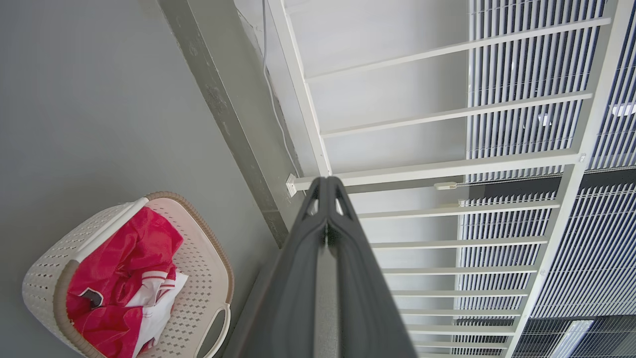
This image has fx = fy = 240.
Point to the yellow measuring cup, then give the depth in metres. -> can't see any yellow measuring cup
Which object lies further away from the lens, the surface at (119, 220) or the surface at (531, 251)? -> surface at (531, 251)
